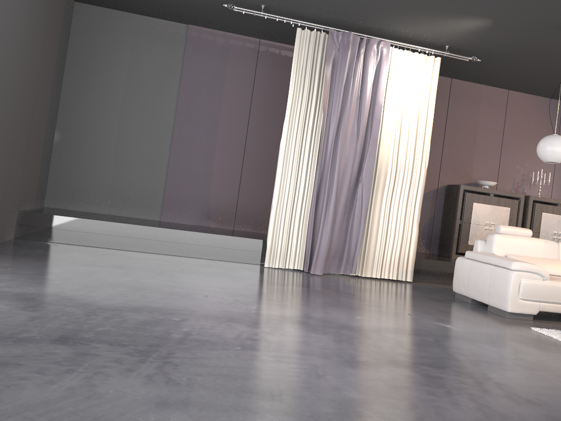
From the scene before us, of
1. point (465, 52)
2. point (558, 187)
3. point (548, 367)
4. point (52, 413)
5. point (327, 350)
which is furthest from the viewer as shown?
point (558, 187)

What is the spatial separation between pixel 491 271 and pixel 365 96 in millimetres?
2386

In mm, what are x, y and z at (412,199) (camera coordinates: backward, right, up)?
(-6033, 1638, -165)

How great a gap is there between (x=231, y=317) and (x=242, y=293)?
0.85m

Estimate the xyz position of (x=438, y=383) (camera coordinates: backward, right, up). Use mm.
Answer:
(-2407, 784, -976)

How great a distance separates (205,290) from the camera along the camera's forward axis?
3.89 metres

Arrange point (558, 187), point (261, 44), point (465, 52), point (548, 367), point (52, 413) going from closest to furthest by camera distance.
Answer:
point (52, 413) → point (548, 367) → point (465, 52) → point (261, 44) → point (558, 187)

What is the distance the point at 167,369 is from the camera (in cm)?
210

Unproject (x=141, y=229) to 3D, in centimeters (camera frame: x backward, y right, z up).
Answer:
(-551, -158, -49)

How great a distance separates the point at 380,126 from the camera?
19.5ft

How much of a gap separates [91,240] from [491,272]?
422 cm

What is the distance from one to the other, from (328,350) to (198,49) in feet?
16.4

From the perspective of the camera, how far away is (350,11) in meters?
5.44

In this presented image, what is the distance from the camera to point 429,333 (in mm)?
3464

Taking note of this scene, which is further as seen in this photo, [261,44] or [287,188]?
[261,44]

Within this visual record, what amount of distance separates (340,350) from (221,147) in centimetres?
438

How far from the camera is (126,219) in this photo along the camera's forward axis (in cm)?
603

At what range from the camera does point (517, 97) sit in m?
7.66

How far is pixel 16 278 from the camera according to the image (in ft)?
11.2

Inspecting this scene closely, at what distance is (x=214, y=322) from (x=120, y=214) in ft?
12.8

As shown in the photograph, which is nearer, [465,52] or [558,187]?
[465,52]

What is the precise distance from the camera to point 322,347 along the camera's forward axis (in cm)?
274

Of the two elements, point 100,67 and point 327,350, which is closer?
point 327,350
